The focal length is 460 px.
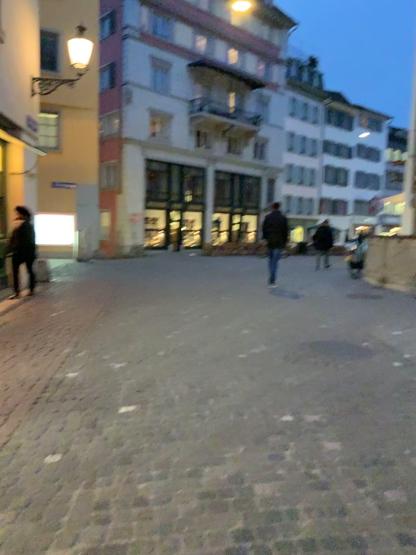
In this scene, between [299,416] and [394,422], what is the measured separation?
2.12 ft

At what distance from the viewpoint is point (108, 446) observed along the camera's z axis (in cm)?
275

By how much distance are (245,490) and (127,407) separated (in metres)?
1.31

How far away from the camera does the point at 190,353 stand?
4.69m

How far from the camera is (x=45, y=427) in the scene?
304 centimetres

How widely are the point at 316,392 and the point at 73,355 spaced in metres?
2.40

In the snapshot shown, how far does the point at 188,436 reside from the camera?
2875mm

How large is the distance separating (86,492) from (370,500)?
4.54 feet

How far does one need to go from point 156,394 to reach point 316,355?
6.29 ft

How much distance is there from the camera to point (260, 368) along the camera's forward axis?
4.23 meters

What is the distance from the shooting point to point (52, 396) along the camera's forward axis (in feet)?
11.7

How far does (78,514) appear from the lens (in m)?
2.11

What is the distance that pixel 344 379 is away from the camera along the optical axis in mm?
4047

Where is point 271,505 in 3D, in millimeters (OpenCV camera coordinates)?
(297, 1090, 2141)

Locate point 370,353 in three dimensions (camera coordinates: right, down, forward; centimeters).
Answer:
(176, 88, 495)

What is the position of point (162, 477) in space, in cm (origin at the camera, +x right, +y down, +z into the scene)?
(-23, 107, 240)

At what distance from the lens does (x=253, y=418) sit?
123 inches
